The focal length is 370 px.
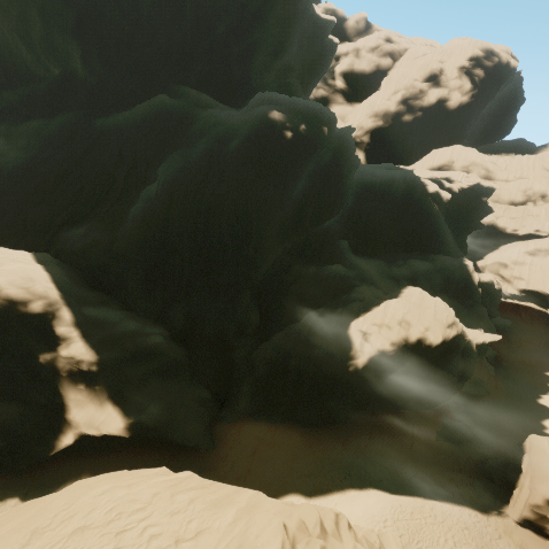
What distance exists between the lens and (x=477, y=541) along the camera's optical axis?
63.2 ft

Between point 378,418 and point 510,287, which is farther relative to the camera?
point 510,287

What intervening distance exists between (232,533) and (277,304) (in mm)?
27051

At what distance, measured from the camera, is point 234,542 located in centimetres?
799

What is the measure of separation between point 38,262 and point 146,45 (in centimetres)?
2546

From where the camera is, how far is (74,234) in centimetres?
3466

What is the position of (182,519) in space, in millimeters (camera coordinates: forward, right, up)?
(8830, -2210, -5974)

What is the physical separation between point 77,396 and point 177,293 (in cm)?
1178

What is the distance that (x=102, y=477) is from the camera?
11279 mm

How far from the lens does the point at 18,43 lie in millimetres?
42741

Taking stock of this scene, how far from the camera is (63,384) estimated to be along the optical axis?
2523 cm

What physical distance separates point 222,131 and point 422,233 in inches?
1019

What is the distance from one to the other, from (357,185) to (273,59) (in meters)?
21.0

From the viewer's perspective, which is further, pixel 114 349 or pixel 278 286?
pixel 278 286

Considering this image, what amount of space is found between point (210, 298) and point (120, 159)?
56.3 feet

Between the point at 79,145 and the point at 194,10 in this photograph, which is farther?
the point at 194,10

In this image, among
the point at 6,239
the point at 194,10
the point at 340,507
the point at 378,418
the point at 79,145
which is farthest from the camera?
the point at 194,10

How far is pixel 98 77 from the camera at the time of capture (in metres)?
42.3

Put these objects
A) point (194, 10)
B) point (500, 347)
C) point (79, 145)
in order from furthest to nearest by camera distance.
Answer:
1. point (500, 347)
2. point (194, 10)
3. point (79, 145)

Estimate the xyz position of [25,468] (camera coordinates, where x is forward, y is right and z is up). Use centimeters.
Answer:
(2254, -1448, -1147)

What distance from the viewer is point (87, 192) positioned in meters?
38.1

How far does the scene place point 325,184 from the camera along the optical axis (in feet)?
120

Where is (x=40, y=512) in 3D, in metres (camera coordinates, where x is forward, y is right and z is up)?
(9.08, -5.55, -5.74)
